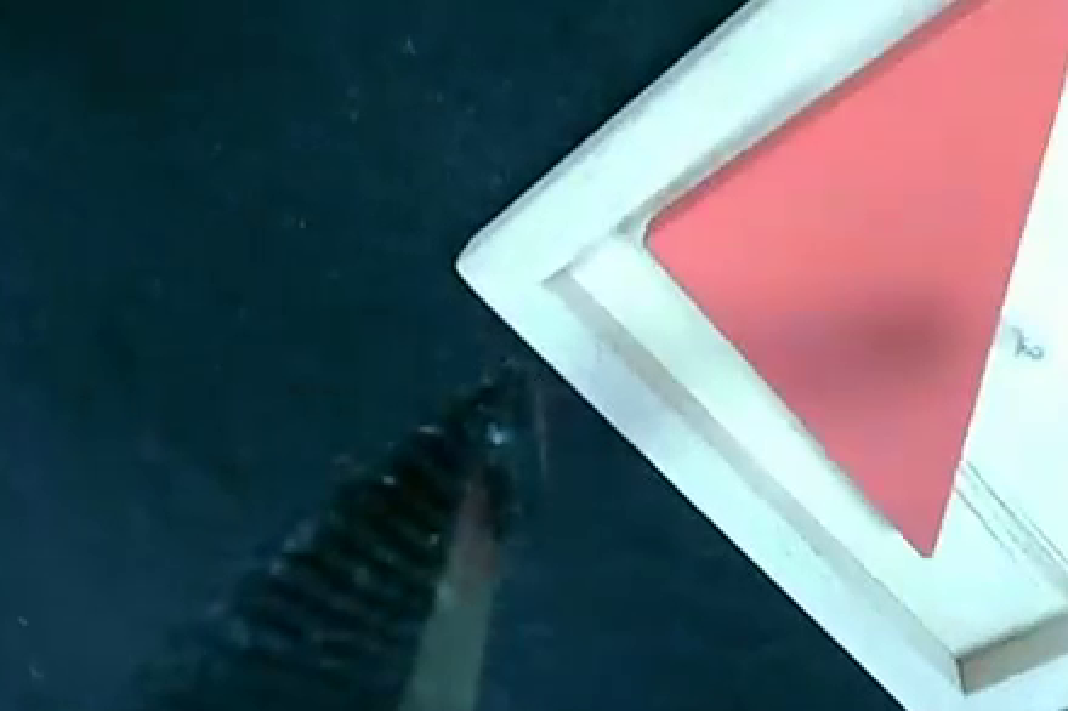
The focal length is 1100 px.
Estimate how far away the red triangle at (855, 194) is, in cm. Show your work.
Actual size ≈ 4.2 cm
Edges: (733, 161), (1021, 241)
Size in pixels = √((1021 - 733)² + (241 - 161)²) = 299 px
Depth = focal length × actual size / size in pixels = 1100 × 4.2 / 299 = 15.5 cm
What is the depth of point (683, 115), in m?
0.15
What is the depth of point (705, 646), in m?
0.21
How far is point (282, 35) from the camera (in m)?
0.16
